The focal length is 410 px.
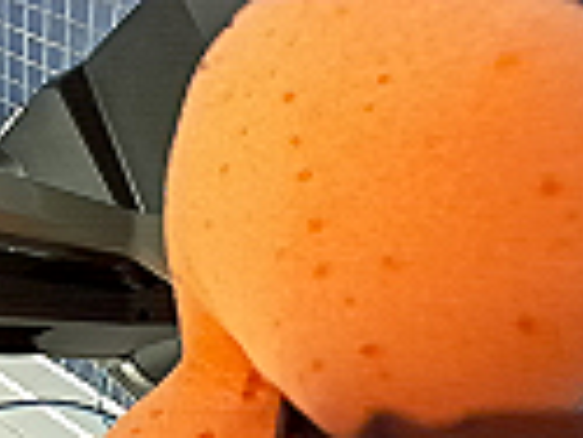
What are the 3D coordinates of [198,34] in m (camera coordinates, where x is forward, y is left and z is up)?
(0.395, 0.092, 0.181)

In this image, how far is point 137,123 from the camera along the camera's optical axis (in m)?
0.453

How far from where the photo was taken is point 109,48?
45.1 cm

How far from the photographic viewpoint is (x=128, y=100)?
45.3 centimetres

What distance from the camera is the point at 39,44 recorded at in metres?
0.737

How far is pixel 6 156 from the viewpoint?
49.7cm

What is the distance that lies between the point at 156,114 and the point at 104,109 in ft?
0.282

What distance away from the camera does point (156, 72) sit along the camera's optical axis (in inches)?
16.84

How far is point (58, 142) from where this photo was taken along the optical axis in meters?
0.458

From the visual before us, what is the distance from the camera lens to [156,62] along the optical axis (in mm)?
426

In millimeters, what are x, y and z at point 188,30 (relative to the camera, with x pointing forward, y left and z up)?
(399, 102, 188)

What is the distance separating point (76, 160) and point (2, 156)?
0.133 meters

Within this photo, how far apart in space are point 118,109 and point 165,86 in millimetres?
80

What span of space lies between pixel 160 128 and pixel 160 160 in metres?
0.036

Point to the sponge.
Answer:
[412,198]
